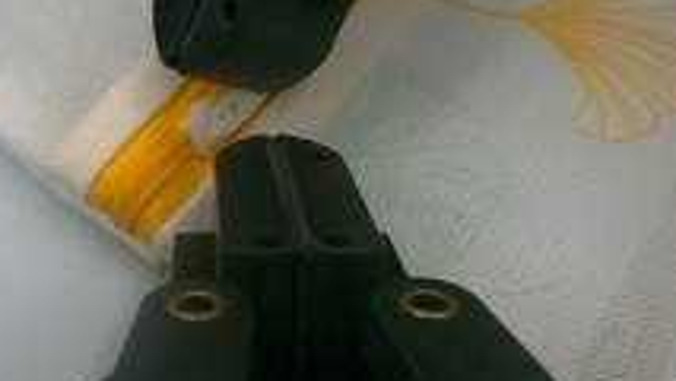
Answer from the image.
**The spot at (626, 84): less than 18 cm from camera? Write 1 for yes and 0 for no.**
1

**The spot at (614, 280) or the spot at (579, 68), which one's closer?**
It's the spot at (614, 280).

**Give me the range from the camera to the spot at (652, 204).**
Looks like 12.2 cm.

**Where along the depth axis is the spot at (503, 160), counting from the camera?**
Depth: 12.3 cm.

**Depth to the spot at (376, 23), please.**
It's 13.5 cm away.

